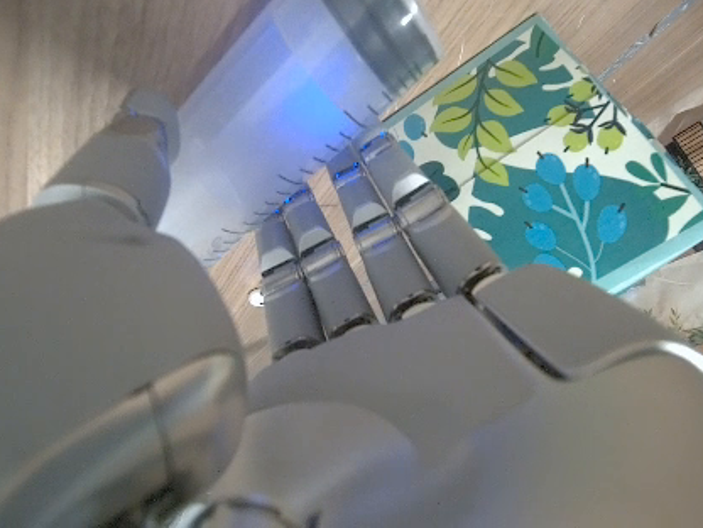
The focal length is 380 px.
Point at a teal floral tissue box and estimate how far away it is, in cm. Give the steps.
Pixel: (561, 180)
Endpoints: (461, 68), (644, 274)
Size in the image = √((644 − 461)² + (274 − 68)²) = 276 px
Physical size ≈ 12.5 cm
Distance = focal length × physical size / size in the image = 380 × 12.5 / 276 = 17.2 cm
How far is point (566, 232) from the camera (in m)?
0.17
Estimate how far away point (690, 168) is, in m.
0.46
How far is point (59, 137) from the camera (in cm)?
13.7
